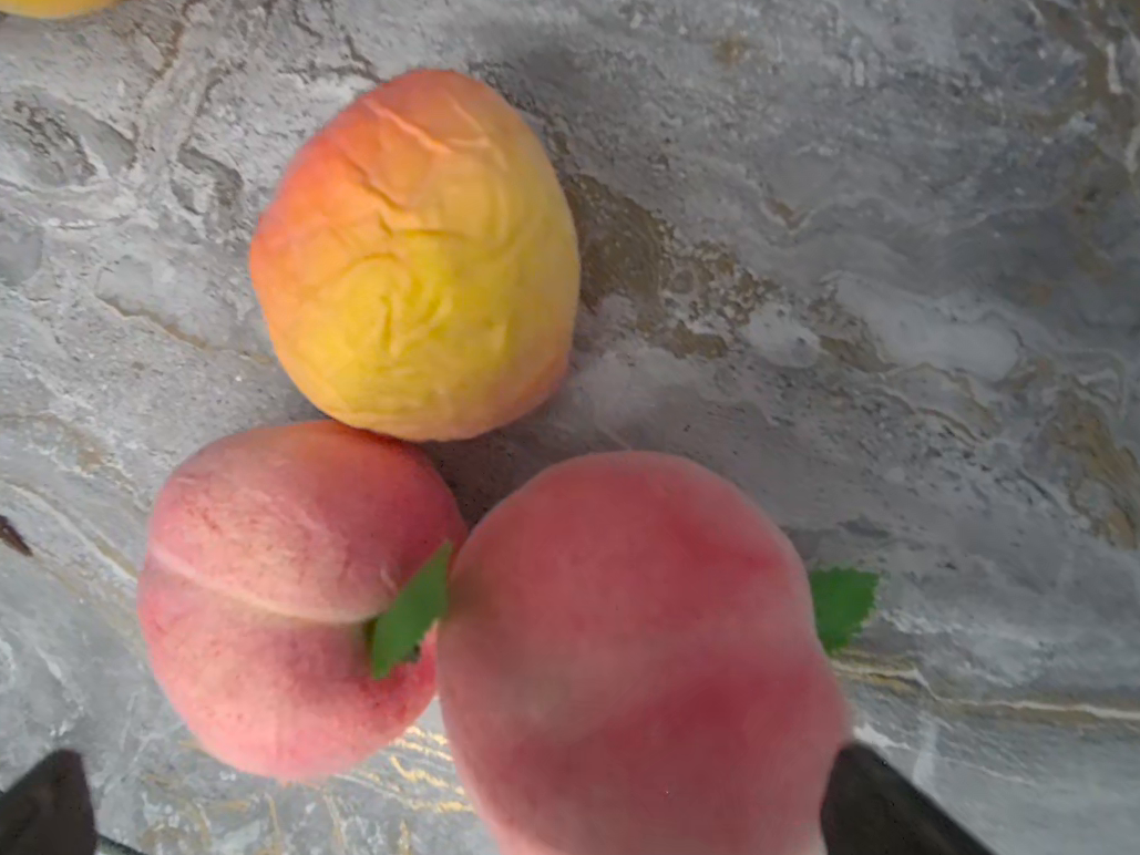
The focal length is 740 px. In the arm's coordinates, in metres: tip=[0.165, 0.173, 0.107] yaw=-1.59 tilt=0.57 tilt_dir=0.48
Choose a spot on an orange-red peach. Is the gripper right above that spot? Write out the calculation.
Orange-red peach: pixel (644, 709)
Where the gripper would land: (520, 710)
Offset right in the image ≈ 0.020 m
Offset up in the image ≈ 0.002 m
Image right, in the arm's axes = (cos(yaw), sin(yaw)) = (cos(-1.59), sin(-1.59)) = (-0.019, -1.000)
Image up, in the arm's axes = (-sin(yaw), cos(yaw)) = (1.000, -0.019)
Move = offset right × image right + offset up × image up = 0.020 × (-0.019, -1.000) + 0.002 × (1.000, -0.019) = (0.002, -0.020) m
Target = tip + move = (0.165, 0.173) + (0.002, -0.020) = (0.167, 0.153) m
Distance to move = √(0.002² + (-0.020)²) = 0.02010 m
Lined up (within 0.02 m)? 0.02010 ≥ 0.02, so no
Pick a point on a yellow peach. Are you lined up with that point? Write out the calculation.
Yellow peach: pixel (414, 261)
Where the gripper would land: (520, 710)
Offset right in the image ≈ -0.020 m
Offset up in the image ≈ 0.070 m
Image right, in the arm's axes = (cos(yaw), sin(yaw)) = (cos(-1.59), sin(-1.59)) = (-0.019, -1.000)
Image up, in the arm's axes = (-sin(yaw), cos(yaw)) = (1.000, -0.019)
Move = offset right × image right + offset up × image up = -0.020 × (-0.019, -1.000) + 0.070 × (1.000, -0.019) = (0.070, 0.019) m
Target = tip + move = (0.165, 0.173) + (0.070, 0.019) = (0.235, 0.192) m
Distance to move = √(0.070² + 0.019²) = 0.073 m
Lined up (within 0.02 m)? 0.073 ≥ 0.02, so no
